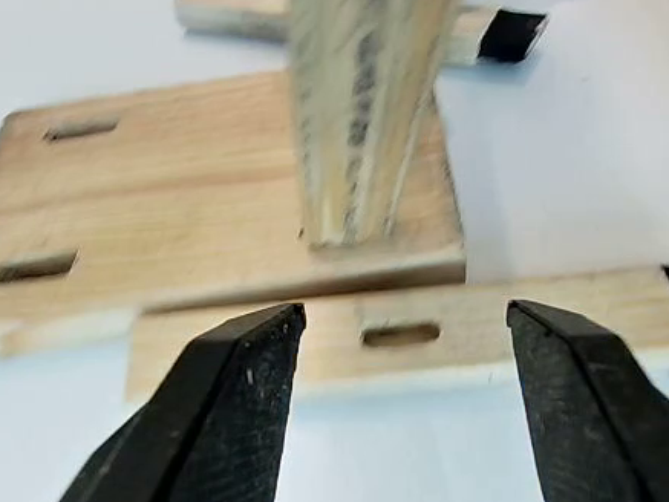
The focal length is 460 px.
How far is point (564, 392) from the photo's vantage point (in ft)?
0.220

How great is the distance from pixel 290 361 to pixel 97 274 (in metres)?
0.140

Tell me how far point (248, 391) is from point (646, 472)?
5.6 cm

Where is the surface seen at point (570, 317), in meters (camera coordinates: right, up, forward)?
(0.043, -0.012, 0.079)

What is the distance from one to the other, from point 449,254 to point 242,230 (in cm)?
8.7

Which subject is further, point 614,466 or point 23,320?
point 23,320

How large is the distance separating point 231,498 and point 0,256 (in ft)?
0.664

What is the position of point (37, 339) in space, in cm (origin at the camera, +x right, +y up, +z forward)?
(-12.0, -3.7, 20.4)

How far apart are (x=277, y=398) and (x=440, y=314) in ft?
0.304

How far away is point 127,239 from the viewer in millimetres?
211

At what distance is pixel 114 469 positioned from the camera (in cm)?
5.7

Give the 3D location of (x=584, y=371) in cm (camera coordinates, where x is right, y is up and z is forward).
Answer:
(3.6, -1.7, 6.3)

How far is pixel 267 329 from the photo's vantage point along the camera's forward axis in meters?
0.085

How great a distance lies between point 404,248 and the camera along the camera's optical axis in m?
0.176

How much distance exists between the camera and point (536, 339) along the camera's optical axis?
0.080 m

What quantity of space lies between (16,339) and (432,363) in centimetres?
16.9

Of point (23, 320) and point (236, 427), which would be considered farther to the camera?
point (23, 320)

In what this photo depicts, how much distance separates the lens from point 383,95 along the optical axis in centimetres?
12.6

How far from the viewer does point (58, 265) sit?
0.212m

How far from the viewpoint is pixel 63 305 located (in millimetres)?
199
